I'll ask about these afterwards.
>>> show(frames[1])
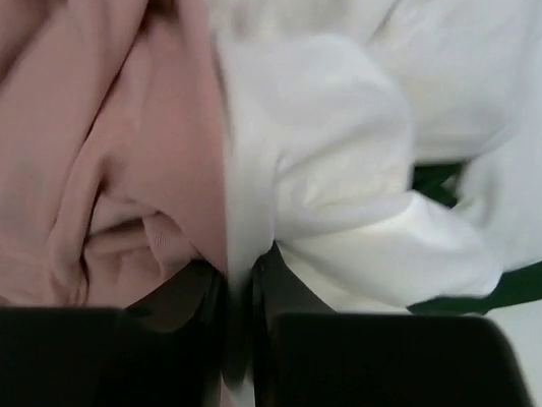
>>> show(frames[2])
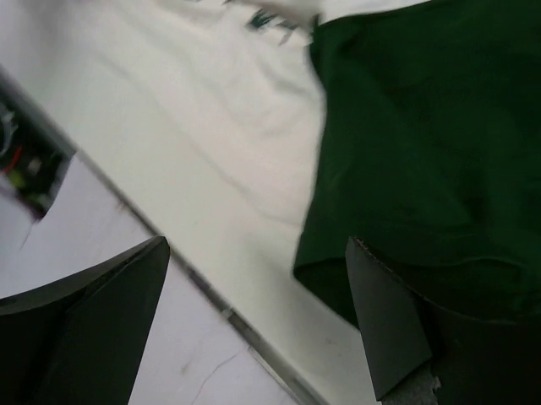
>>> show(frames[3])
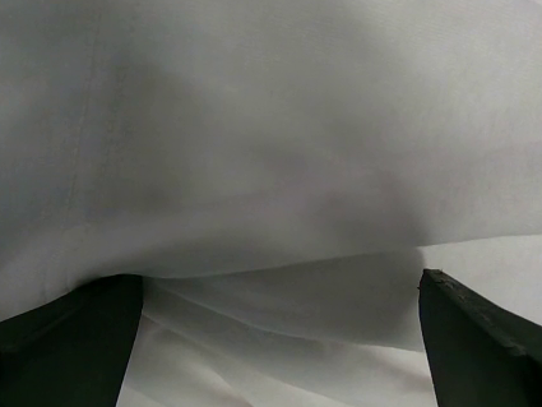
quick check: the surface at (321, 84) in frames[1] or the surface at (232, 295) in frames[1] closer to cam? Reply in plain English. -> The surface at (232, 295) in frames[1] is closer to the camera.
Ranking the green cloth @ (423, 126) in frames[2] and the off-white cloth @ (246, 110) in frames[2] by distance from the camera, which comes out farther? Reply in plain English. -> The off-white cloth lies farther out.
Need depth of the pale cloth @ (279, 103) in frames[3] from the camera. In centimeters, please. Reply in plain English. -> Close to 12.4 centimeters.
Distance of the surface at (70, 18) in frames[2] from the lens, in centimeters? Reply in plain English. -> Its depth is about 36.8 centimeters.
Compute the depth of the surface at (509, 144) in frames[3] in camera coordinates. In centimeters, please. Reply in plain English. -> The surface at (509, 144) in frames[3] sits about 13.7 centimeters away.
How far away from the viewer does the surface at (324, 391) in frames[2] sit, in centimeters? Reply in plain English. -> The depth is 26.8 centimeters.
